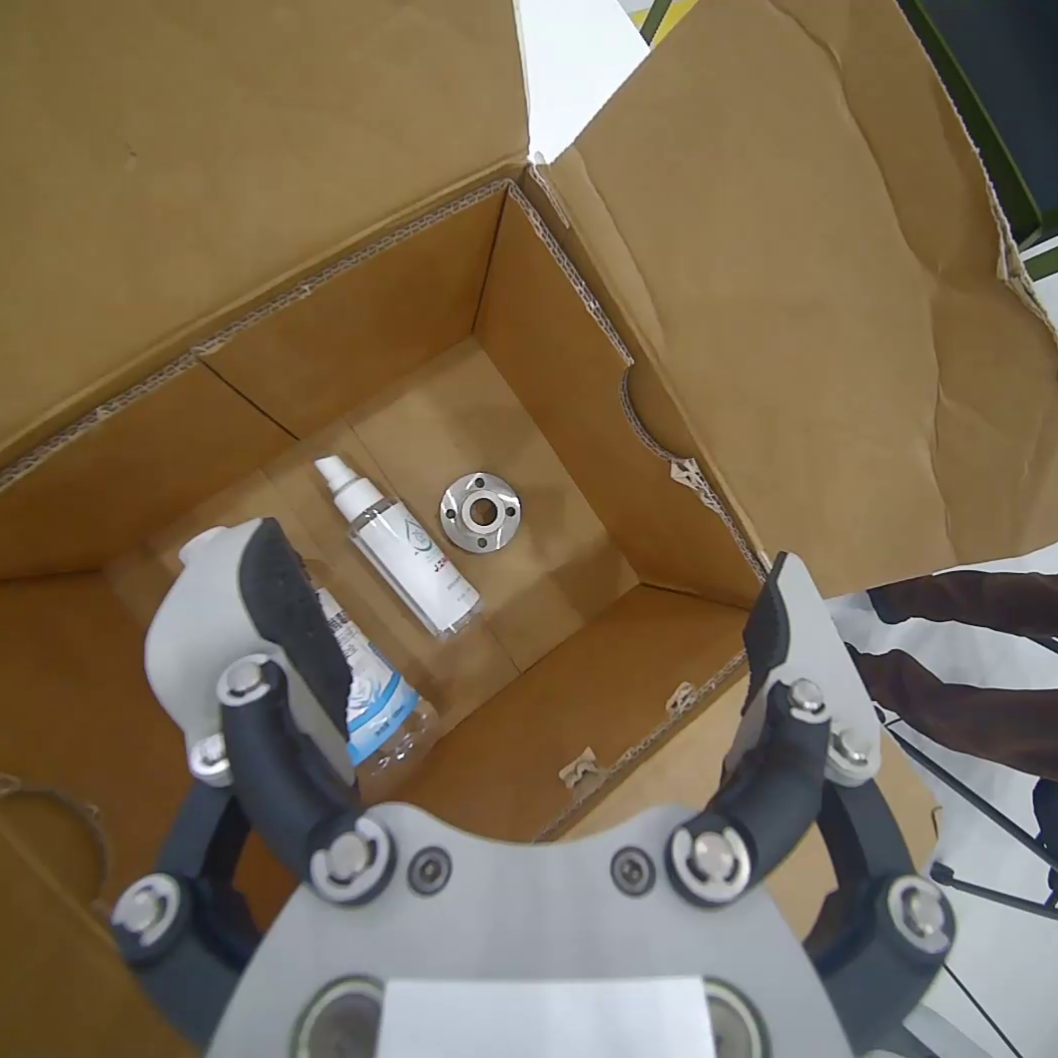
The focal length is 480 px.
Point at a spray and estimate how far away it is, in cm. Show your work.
Position in the image: (405, 562)
Edges: (323, 457), (462, 623)
Apparent size = √((462 − 323)² + (623 − 457)²) = 217 px
Actual size ≈ 13.6 cm
Depth = focal length × actual size ÷ apparent size = 480 × 13.6 ÷ 217 = 30.1 cm
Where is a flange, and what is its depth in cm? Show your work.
Position in the image: (481, 511)
Edges: (446, 535), (515, 491)
Apparent size = √((515 − 446)² + (535 − 491)²) = 82 px
Actual size ≈ 5.6 cm
Depth = focal length × actual size ÷ apparent size = 480 × 5.6 ÷ 82 = 32.8 cm
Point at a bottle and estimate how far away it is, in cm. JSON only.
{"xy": [380, 701], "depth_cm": 27.0}
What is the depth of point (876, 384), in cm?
16.4
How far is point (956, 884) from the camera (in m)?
1.189
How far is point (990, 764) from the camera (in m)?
1.274
